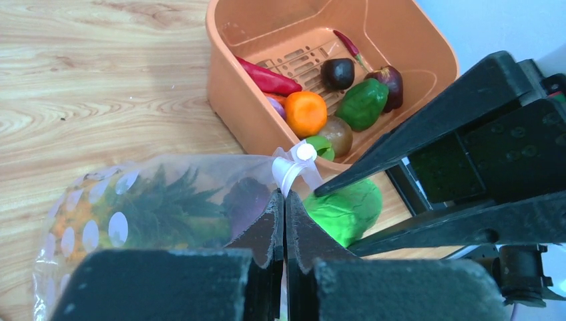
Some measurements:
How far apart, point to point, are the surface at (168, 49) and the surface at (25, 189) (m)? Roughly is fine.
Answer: Best guess: 0.28 m.
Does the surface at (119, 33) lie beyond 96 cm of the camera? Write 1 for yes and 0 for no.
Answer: 0
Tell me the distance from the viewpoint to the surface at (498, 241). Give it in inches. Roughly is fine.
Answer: Estimated at 5 in.
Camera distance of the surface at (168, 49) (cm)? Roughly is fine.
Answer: Roughly 47 cm from the viewpoint.
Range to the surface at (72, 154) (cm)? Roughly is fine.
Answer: It's 37 cm away.
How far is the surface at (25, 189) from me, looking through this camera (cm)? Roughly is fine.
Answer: Somewhere near 34 cm.
